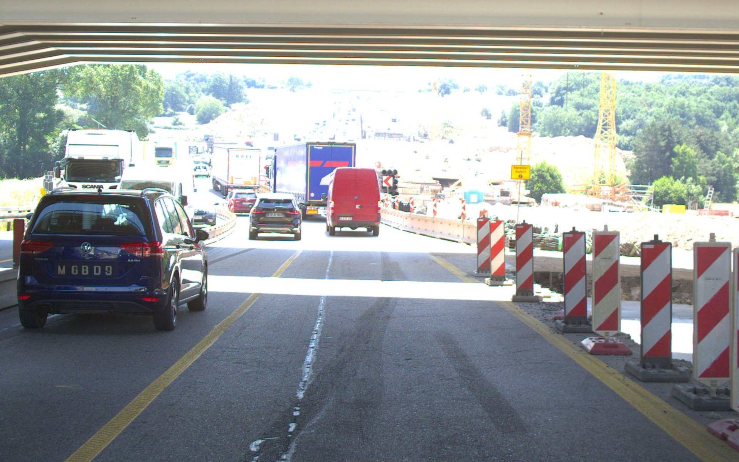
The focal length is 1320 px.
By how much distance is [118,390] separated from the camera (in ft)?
34.9

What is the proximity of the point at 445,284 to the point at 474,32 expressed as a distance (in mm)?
9945

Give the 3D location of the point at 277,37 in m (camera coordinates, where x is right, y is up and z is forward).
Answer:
(-2.48, 5.16, 35.52)

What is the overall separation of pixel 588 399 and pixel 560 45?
2369cm

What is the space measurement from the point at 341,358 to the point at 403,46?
24226mm

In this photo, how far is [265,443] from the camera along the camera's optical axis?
8.56 metres

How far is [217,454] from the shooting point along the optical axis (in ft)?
26.6

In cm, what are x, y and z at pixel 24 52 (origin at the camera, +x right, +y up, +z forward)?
(-1019, 523, 3895)

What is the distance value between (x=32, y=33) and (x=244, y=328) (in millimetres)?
21552

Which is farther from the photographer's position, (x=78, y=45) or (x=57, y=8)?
(x=78, y=45)

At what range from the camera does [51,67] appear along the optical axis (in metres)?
43.0

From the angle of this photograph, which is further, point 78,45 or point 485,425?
point 78,45

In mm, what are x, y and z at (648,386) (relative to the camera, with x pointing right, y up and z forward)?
(2457, -1355, 11634)

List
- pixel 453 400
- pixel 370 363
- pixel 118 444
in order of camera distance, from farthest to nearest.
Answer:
pixel 370 363 > pixel 453 400 > pixel 118 444

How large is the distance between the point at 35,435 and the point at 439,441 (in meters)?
2.66

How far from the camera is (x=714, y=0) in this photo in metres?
29.0

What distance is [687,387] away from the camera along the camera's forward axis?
11.4 m

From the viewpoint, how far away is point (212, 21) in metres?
31.7

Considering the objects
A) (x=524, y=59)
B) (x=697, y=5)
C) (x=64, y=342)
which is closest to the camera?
(x=64, y=342)

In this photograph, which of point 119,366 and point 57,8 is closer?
point 119,366

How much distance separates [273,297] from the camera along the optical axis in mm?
20811

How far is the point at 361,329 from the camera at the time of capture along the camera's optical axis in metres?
16.1

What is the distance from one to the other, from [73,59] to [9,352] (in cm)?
3133
